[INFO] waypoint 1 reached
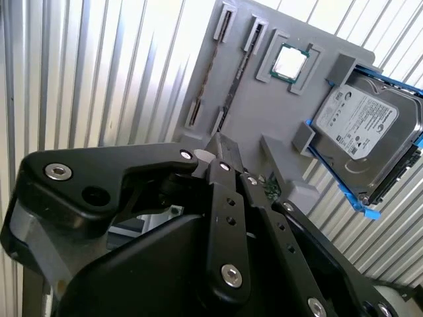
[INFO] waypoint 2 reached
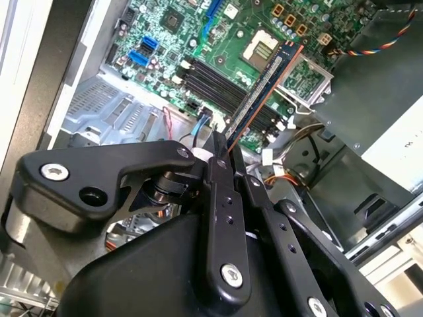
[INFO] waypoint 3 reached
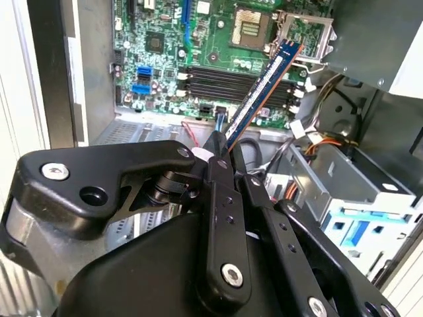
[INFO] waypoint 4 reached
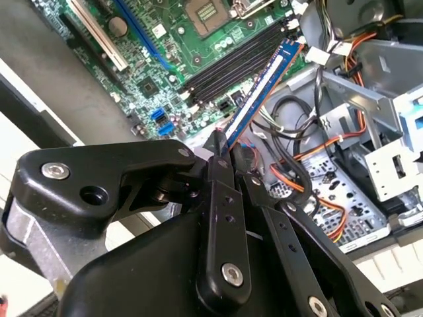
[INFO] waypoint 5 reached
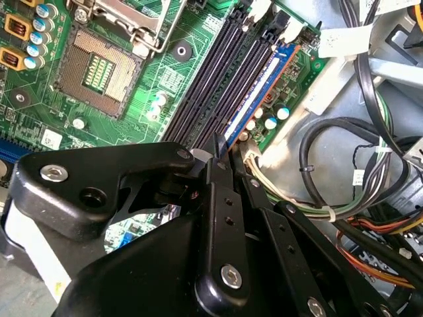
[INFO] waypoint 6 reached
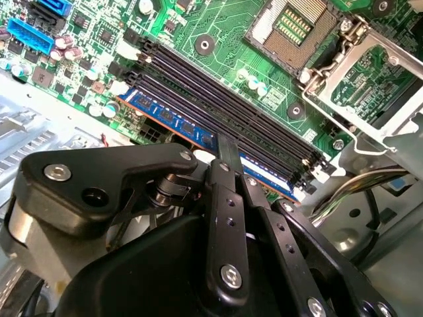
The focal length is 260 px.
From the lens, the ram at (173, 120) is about 164 mm away.
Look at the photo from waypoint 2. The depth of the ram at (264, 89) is 135 mm.
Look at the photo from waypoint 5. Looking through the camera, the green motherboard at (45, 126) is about 173 mm away.
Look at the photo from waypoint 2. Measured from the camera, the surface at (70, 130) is 215 mm away.
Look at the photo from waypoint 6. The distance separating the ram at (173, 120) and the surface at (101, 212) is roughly 106 mm.
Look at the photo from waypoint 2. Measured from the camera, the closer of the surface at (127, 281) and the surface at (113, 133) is the surface at (127, 281).
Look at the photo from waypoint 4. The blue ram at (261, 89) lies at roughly 144 mm from the camera.
